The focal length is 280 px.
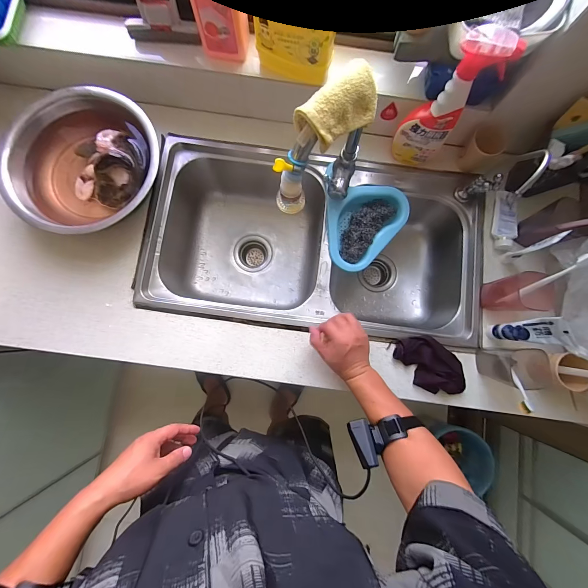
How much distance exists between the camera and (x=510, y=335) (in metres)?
0.559

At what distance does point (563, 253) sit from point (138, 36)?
3.137 ft

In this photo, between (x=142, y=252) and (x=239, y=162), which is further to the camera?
(x=239, y=162)

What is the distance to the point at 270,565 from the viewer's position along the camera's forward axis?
26.3 cm

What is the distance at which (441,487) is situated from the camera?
0.354 meters

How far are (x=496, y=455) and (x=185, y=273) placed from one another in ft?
5.244

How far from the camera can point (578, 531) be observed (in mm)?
1000

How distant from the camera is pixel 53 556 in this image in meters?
0.316

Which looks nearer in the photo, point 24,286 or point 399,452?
point 399,452

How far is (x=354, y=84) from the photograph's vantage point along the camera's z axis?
328 millimetres

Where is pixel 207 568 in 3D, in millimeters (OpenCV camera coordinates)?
(-80, 253, 259)

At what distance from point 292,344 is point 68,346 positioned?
482 mm

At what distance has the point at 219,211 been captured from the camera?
81.6 cm

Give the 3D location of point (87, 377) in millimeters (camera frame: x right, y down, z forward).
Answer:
(-737, 297, 1000)

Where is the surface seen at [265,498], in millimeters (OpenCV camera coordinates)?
(-35, 253, 345)

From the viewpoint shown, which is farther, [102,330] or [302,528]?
[102,330]

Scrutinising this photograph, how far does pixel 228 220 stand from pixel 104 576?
74.5 cm

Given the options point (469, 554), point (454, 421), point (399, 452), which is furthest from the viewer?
point (454, 421)

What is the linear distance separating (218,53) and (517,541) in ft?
6.645

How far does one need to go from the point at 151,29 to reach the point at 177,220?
0.364 meters

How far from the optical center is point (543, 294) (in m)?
0.585

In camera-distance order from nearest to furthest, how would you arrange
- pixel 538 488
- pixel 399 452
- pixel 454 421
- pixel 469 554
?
pixel 469 554 < pixel 399 452 < pixel 538 488 < pixel 454 421

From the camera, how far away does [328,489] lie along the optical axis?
50.1 centimetres
